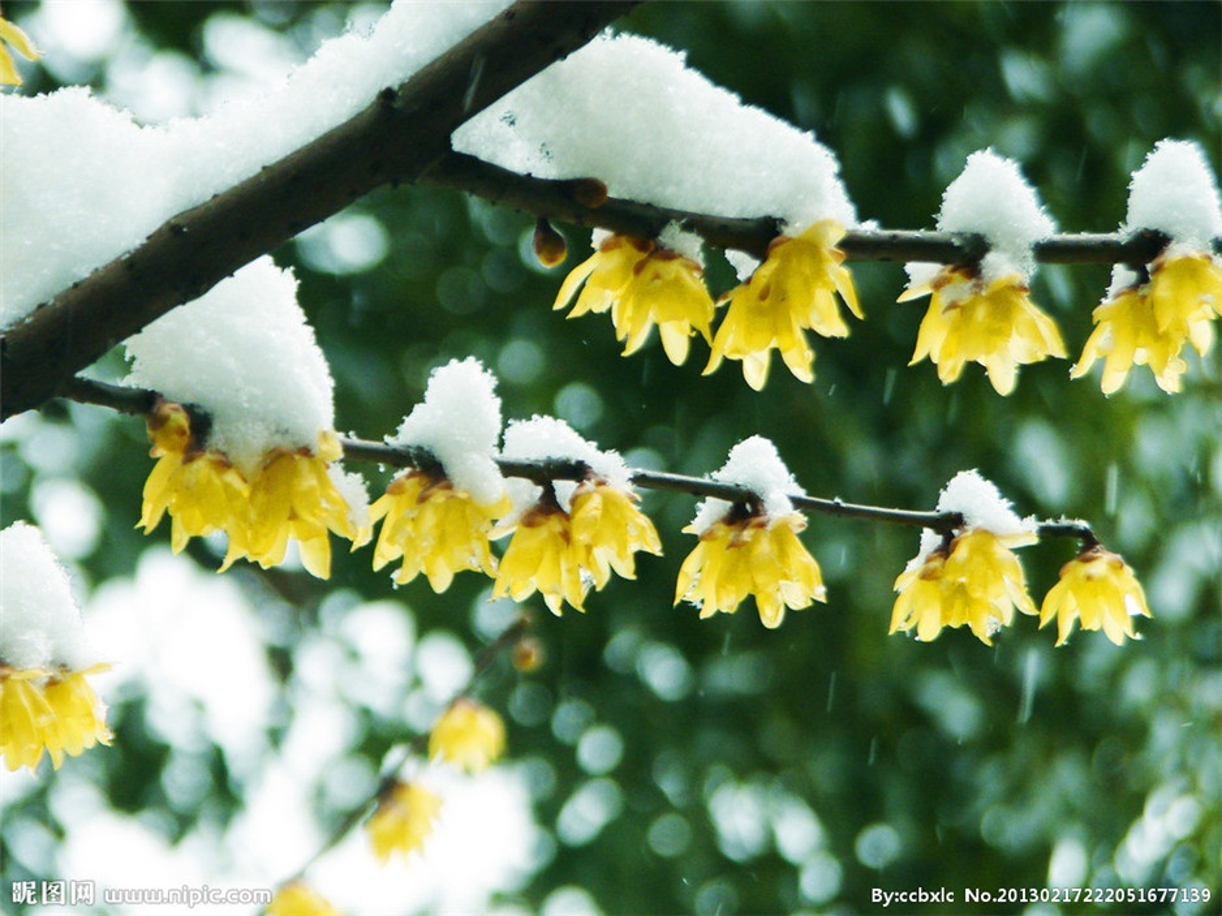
camera range to the yellow flower @ (787, 305) = 264 mm.
estimated depth of the tree branch @ (580, 472) = 285 mm.
point-to-point distance the spot at pixel (1132, 330)–the yellow flower @ (787, 305) = 63 mm.
